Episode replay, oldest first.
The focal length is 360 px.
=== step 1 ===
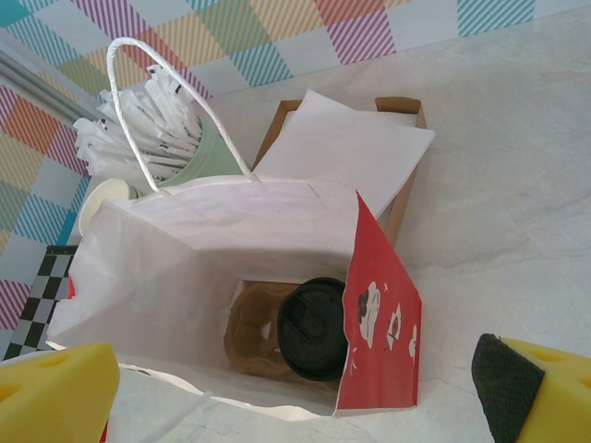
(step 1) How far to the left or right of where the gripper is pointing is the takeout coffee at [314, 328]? Right 1.8 centimetres
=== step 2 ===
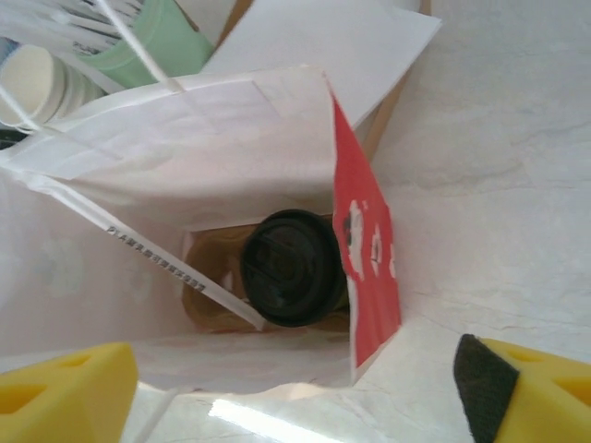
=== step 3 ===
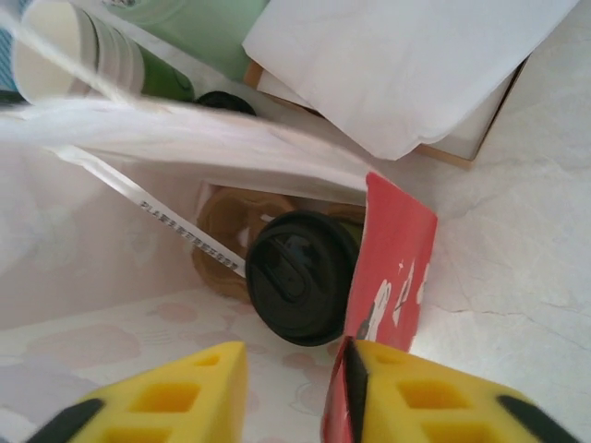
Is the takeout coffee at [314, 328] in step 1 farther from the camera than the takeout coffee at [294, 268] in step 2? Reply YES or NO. YES
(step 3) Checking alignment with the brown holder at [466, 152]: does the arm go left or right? Right
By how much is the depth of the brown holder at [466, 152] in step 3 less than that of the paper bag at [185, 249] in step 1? 7.7 centimetres
